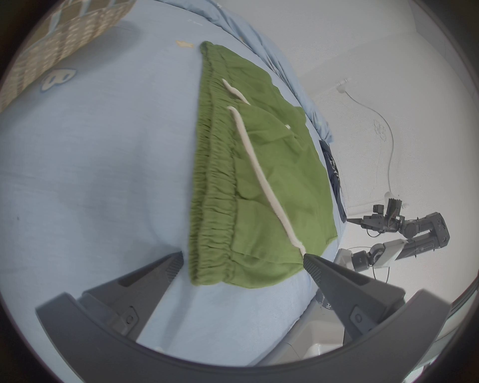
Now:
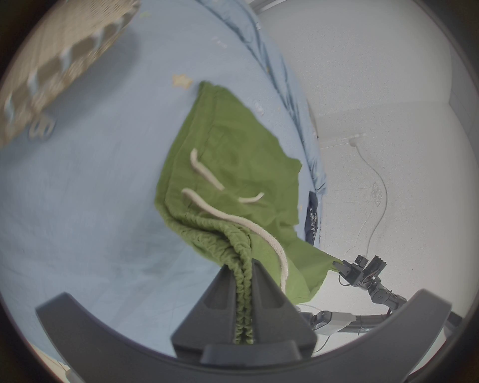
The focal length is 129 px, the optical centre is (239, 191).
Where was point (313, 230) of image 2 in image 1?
[335, 173]
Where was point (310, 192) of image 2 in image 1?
[320, 140]
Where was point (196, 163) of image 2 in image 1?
[230, 87]
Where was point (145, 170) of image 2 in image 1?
[185, 97]
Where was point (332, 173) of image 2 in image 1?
[332, 123]
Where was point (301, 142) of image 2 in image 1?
[295, 96]
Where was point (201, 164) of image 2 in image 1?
[235, 89]
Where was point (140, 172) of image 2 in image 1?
[181, 98]
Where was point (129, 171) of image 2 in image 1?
[170, 97]
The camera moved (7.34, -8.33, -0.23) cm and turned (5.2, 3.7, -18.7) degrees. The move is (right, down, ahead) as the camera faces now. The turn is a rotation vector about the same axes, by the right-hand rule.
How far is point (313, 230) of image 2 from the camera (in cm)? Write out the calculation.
Match in image 1: (335, 173)
Lens distortion: too large to triangulate
Estimated depth ≈ 59.9 cm
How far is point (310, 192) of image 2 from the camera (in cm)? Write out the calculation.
Match in image 1: (320, 140)
Lens distortion: too large to triangulate
Estimated depth ≈ 70.0 cm
